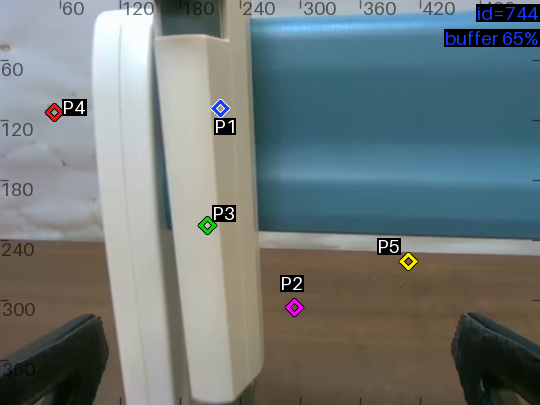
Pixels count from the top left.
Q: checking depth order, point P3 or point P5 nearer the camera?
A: When point P3 and point P5 are compared by distance to the camera, the closer is point P3.
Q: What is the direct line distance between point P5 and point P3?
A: The Euclidean distance from point P5 to point P3 measures 39.4 centimeters.
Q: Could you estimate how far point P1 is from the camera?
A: The distance between the camera and point P1 comes out to 9.8 centimeters.
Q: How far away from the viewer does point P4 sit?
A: Relative to the camera, point P4 sits at a depth of 44.6 centimeters.
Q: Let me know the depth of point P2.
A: Point P2 sits 38.5 centimeters from the camera.
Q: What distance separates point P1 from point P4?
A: As the crow flies, point P1 to point P4 is 43.4 centimeters.
